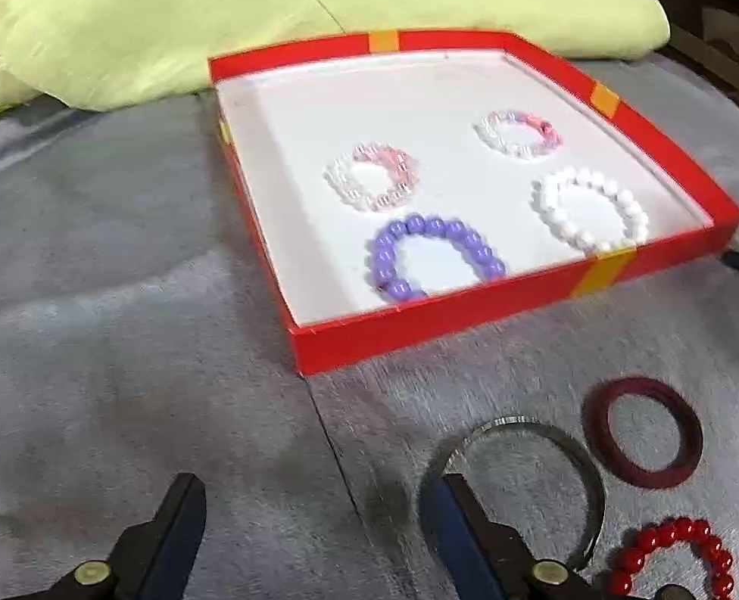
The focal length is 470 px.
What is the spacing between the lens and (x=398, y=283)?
0.612 ft

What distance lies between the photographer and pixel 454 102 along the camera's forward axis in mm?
300

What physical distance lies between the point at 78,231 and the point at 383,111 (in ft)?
0.662

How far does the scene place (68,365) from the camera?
0.170 metres

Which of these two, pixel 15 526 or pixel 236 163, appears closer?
pixel 15 526

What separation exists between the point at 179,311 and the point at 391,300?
9.1 centimetres

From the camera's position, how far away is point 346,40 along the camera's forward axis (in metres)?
0.328

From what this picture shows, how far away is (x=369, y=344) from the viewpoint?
165 millimetres

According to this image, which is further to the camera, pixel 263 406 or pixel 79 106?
pixel 79 106

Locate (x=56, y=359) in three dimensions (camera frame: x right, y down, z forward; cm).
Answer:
(-13.9, 2.3, 17.2)

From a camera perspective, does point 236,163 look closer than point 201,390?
No

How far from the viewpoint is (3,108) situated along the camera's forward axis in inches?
11.60

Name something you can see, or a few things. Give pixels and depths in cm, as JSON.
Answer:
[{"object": "red tray", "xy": [468, 318], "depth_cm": 17.5}]

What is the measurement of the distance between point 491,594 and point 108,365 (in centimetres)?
16.8

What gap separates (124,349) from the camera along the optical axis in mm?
177

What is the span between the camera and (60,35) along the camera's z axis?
253mm

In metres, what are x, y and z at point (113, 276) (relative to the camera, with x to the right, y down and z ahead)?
(-0.125, -0.015, 0.204)

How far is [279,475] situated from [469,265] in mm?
117
